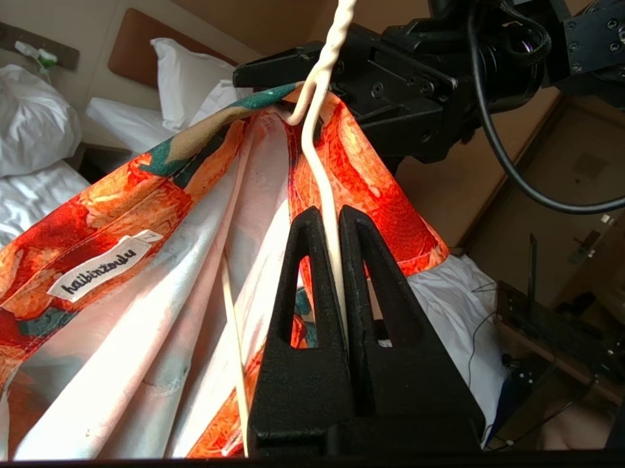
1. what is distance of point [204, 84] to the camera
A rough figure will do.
About 2.3m from the camera.
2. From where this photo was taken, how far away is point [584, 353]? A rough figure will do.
The depth is 1.1m.
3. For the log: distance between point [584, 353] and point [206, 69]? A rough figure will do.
It comes to 2.1m.
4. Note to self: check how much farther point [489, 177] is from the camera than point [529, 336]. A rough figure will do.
Roughly 1.9m.
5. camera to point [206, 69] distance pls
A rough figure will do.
I'd estimate 2.3m.
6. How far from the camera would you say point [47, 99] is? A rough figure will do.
I'd estimate 1.1m.
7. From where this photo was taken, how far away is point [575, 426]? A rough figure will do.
About 1.3m from the camera.
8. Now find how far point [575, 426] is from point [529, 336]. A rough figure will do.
Close to 0.5m.
